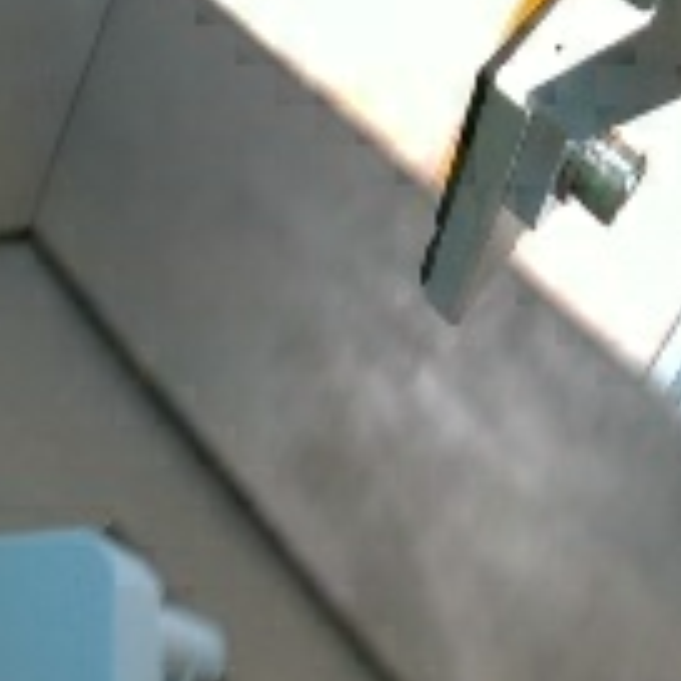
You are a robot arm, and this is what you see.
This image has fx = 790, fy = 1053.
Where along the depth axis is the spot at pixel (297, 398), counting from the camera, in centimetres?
It's 48 centimetres away.
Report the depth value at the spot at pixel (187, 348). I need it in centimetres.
I'd estimate 49 centimetres.
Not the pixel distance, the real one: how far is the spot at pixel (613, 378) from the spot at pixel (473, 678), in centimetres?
It's about 16 centimetres.
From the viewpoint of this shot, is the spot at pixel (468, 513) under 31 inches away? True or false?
true
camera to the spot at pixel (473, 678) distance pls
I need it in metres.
Roughly 0.44 metres.
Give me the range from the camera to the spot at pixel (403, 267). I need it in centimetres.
Around 52 centimetres.
